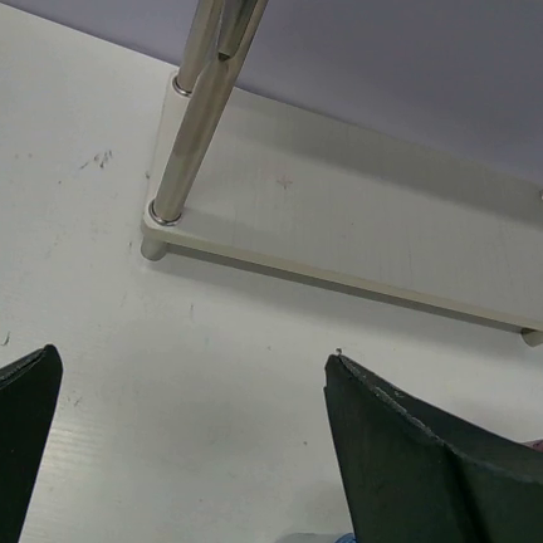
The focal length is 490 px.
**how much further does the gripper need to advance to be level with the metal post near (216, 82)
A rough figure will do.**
22 centimeters

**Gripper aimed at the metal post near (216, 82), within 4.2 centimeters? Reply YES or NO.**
YES

